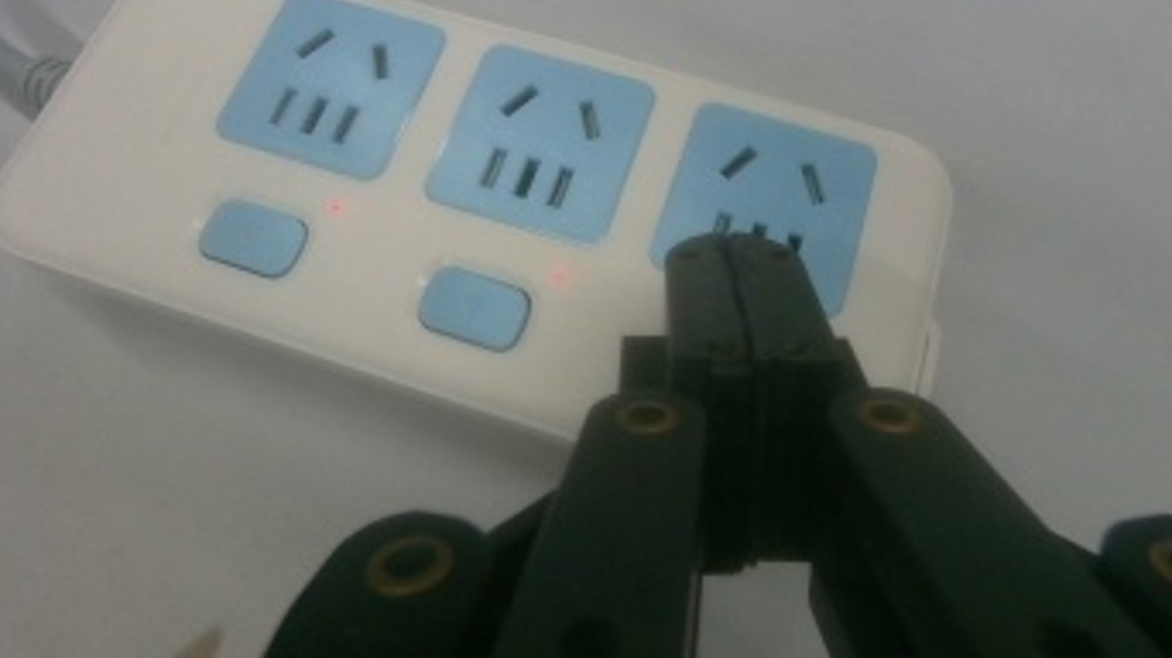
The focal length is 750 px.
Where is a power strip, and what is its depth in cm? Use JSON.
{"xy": [392, 183], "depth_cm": 13.4}
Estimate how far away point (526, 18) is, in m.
0.181
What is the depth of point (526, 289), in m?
0.128
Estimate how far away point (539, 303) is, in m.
0.127
